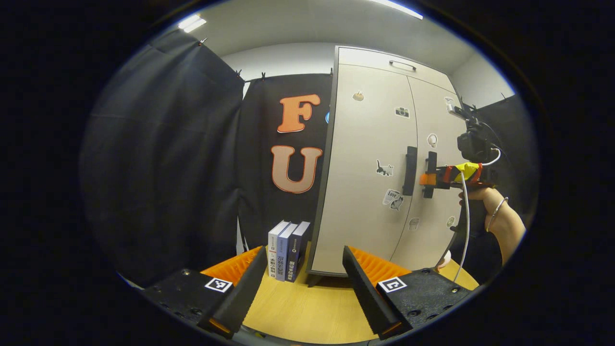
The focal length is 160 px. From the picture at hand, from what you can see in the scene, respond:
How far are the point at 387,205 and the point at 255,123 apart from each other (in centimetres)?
99.8

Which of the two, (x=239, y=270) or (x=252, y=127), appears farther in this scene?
(x=252, y=127)

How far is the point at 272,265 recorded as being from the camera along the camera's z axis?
1.634ft

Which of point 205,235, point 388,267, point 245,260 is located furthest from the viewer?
point 205,235

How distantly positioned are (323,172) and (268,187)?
67.1cm

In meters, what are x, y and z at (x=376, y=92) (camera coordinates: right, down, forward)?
(0.225, -0.298, 0.384)

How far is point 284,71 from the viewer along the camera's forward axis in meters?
1.03

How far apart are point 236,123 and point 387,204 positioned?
1.10m

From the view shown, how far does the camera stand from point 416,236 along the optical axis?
0.36 meters

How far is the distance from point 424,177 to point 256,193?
981 mm

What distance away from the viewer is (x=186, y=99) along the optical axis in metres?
0.51

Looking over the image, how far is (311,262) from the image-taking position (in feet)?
1.44

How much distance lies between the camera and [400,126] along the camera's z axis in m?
0.37

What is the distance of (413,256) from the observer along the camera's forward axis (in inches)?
14.14

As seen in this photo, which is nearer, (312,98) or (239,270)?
(239,270)

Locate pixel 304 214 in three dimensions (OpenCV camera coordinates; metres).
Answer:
(-0.004, 0.291, 0.969)

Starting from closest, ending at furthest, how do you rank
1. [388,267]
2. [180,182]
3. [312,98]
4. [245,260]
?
[388,267] → [245,260] → [180,182] → [312,98]

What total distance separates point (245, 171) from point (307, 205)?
1.653ft

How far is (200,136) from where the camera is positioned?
678mm

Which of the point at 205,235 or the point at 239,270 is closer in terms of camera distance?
the point at 239,270

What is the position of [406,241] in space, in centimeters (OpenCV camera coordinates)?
(32.1, 24.0, 37.0)

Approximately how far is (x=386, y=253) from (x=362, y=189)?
10.39 inches

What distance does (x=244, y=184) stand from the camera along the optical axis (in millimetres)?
1034
